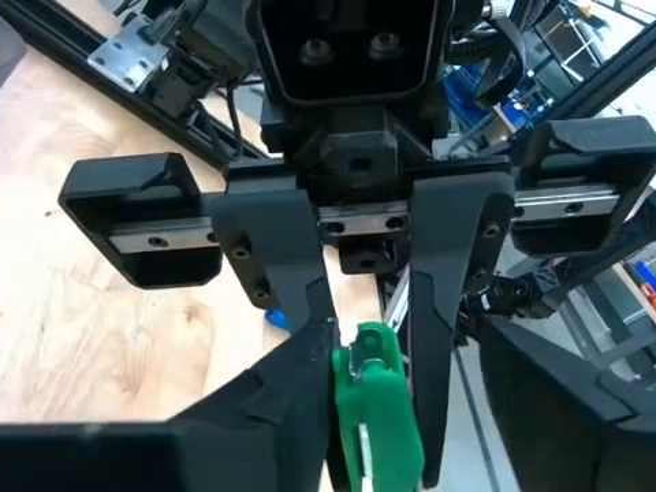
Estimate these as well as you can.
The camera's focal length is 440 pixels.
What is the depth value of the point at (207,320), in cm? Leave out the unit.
39.1
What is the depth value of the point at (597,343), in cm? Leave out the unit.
321.1
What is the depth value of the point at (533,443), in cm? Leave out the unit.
7.5
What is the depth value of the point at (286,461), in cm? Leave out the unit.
6.4
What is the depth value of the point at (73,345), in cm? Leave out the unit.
30.2
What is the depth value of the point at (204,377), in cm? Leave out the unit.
35.3
